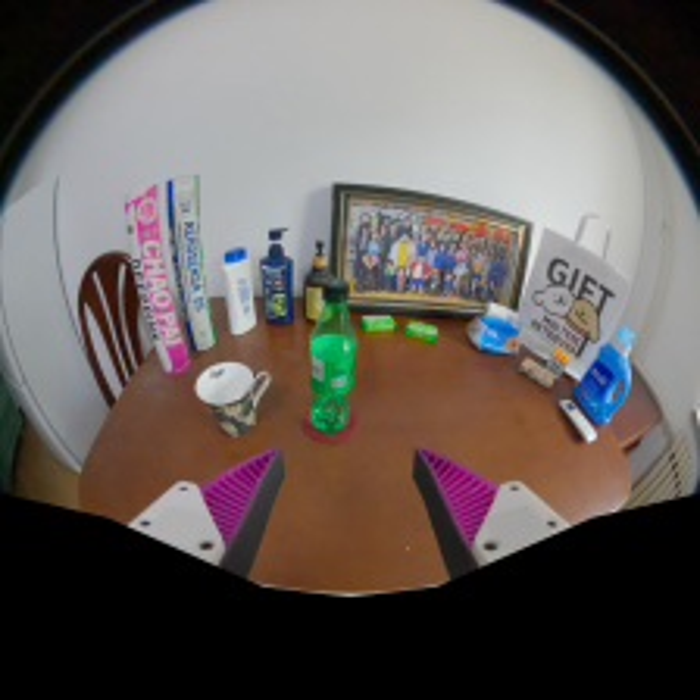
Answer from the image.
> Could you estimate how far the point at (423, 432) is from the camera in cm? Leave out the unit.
44.7
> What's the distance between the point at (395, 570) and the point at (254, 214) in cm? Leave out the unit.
84.8
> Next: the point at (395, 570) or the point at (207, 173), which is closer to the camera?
point at (395, 570)
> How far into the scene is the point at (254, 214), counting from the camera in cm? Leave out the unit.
67.3
